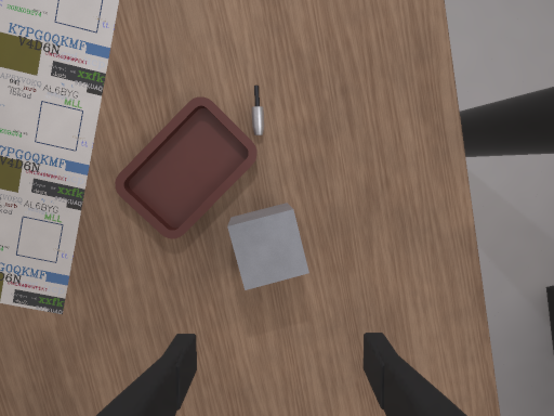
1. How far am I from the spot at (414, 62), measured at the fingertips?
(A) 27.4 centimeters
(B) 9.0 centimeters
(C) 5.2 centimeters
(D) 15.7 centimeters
(A)
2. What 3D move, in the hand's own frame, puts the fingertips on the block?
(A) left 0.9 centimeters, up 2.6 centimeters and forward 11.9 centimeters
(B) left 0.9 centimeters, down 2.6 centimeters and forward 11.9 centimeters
(A)
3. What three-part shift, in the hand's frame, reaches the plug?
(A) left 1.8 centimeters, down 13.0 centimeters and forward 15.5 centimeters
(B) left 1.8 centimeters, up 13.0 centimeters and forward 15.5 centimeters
(B)
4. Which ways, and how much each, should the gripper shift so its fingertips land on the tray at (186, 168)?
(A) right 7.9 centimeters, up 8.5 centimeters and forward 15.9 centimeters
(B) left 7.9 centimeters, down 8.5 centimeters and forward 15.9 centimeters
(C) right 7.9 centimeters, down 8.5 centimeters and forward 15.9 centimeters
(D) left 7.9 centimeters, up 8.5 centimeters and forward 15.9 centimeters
(D)
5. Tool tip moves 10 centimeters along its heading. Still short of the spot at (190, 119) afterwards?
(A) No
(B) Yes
(B)
